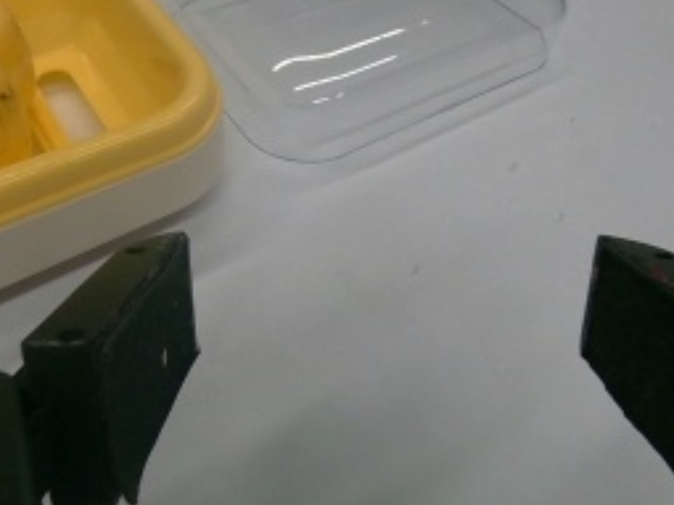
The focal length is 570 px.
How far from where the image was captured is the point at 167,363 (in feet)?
0.277

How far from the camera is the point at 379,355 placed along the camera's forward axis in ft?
0.454

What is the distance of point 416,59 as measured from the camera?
0.676 feet

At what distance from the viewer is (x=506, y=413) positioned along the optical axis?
0.134 m

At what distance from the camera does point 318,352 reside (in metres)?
0.137

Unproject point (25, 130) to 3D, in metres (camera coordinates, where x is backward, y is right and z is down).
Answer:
(-0.132, -0.073, -0.029)

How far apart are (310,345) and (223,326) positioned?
0.021 m

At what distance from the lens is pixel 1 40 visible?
129mm

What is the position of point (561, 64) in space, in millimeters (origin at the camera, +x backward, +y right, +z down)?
(-214, 85, -71)

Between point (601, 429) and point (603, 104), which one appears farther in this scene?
point (603, 104)

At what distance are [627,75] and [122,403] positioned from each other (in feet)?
0.714

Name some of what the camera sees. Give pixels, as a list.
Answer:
- clear lid (368, 33)

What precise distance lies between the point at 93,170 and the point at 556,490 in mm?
121

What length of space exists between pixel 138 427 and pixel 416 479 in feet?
0.229

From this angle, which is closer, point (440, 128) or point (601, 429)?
point (601, 429)

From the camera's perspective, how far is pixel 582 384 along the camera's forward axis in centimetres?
14.0

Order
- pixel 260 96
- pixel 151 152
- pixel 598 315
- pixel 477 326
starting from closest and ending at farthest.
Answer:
pixel 598 315, pixel 151 152, pixel 477 326, pixel 260 96

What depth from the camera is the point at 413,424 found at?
130 millimetres
